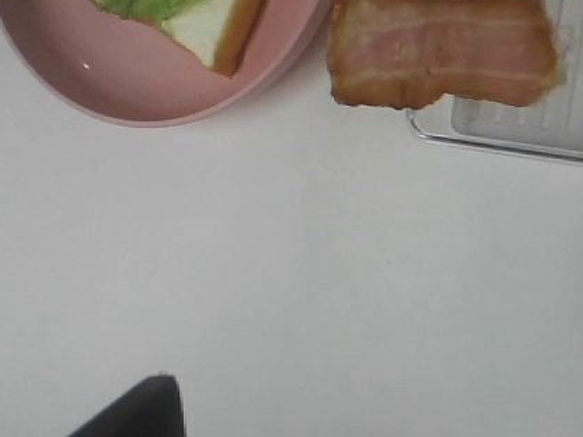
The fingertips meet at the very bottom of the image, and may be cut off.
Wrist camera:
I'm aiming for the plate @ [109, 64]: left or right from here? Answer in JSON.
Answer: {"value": "left"}
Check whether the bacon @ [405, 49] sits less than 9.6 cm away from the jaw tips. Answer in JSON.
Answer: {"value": false}
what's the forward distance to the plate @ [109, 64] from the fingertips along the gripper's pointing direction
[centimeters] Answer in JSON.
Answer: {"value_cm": 28.4}
